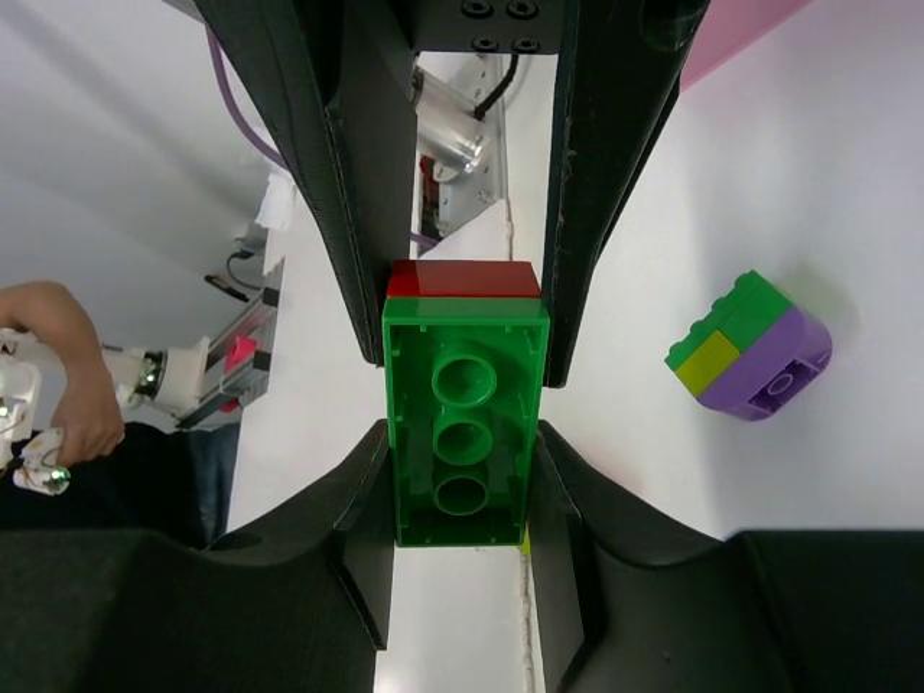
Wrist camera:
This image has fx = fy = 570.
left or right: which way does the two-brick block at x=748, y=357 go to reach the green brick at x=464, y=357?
left
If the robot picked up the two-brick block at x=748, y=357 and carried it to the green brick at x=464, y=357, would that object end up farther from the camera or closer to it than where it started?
closer
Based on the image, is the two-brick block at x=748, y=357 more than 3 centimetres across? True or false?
True.
